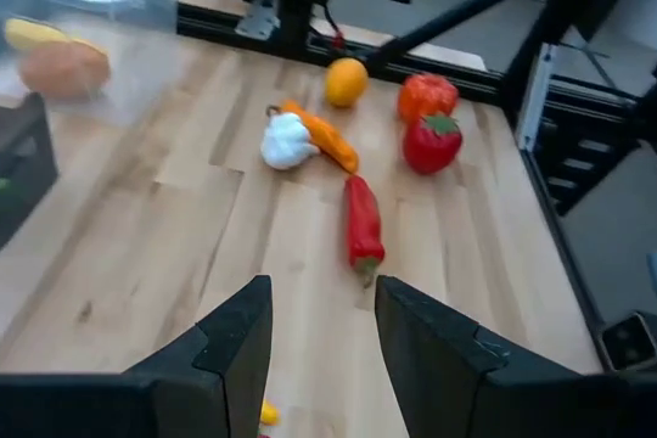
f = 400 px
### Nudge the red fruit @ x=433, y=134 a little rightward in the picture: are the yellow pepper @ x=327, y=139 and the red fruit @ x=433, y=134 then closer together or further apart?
Further apart.

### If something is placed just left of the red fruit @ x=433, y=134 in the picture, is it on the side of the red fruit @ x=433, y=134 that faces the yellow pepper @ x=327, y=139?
Yes.

